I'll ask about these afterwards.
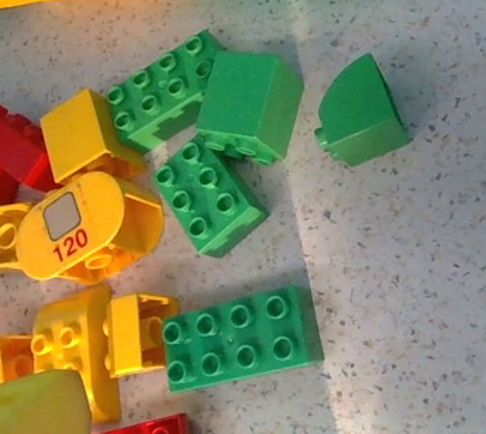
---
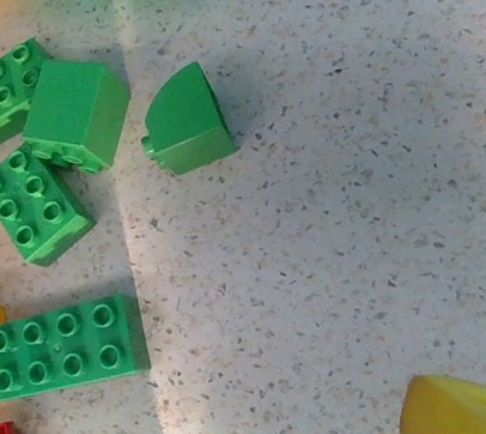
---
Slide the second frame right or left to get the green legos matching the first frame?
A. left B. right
B.

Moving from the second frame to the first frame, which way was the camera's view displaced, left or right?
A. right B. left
B.

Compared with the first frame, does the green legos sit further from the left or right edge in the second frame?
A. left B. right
B.

